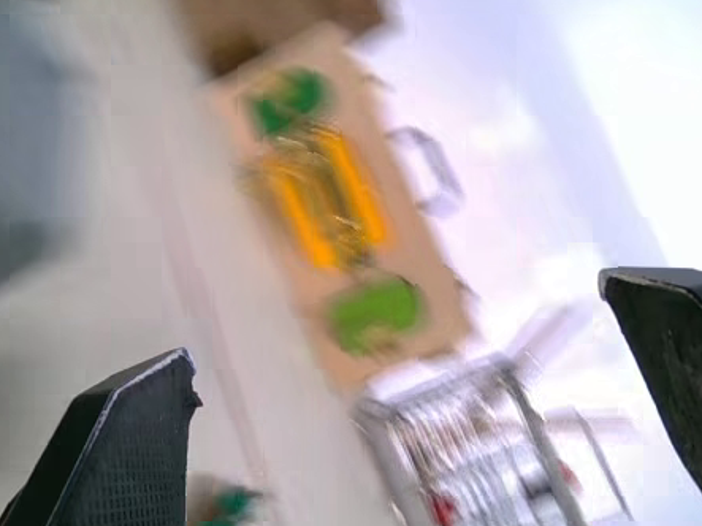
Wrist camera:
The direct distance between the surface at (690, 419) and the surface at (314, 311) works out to 16 inches.
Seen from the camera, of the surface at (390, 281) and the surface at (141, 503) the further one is the surface at (390, 281).
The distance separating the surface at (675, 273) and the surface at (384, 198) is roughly 15 inches.
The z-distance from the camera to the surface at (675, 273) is 4 inches.
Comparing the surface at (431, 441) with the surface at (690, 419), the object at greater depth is the surface at (431, 441).
